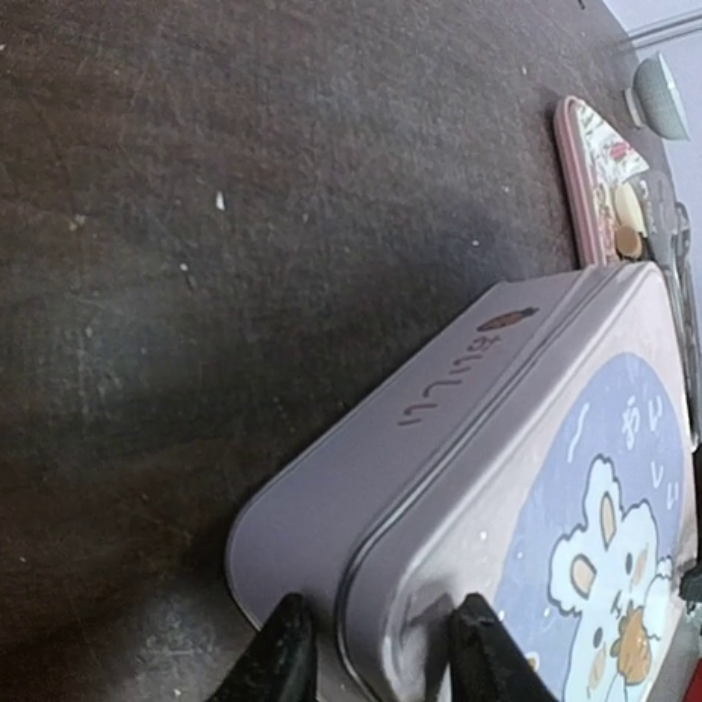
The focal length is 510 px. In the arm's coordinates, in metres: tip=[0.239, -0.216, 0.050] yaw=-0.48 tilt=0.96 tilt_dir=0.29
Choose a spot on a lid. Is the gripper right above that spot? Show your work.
Lid: pixel (554, 512)
Where the gripper would land: (382, 618)
Gap right in the picture: about 0.042 m
Gap up in the picture: about 0.019 m
Picture right, in the arm's axes = (cos(yaw), sin(yaw)) = (cos(-0.48), sin(-0.48)) = (0.887, -0.462)
Picture up, in the arm's axes = (-sin(yaw), cos(yaw)) = (0.462, 0.887)
Move = gap right * picture right + gap up * picture up = 0.042 * (0.887, -0.462) + 0.019 * (0.462, 0.887) = (0.046, -0.003) m
Target = tip + move = (0.239, -0.216) + (0.046, -0.003) = (0.285, -0.219) m
Distance to move = sqrt(0.046^2 + (-0.003)^2) = 0.046 m
Lined up (within 0.02 m)? 0.046 >= 0.02, so no
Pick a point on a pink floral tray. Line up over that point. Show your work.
Pink floral tray: pixel (598, 158)
Where the gripper would land: (382, 618)
Gap right in the picture: about 0.268 m
Gap up in the picture: about 0.248 m
Picture right, in the arm's axes = (cos(yaw), sin(yaw)) = (cos(-0.48), sin(-0.48)) = (0.887, -0.462)
Picture up, in the arm's axes = (-sin(yaw), cos(yaw)) = (0.462, 0.887)
Move = gap right * picture right + gap up * picture up = 0.268 * (0.887, -0.462) + 0.248 * (0.462, 0.887) = (0.352, 0.096) m
Target = tip + move = (0.239, -0.216) + (0.352, 0.096) = (0.591, -0.120) m
Distance to move = sqrt(0.352^2 + 0.096^2) = 0.365 m
Lined up to begin with (within 0.02 m)? 0.365 >= 0.02, so no
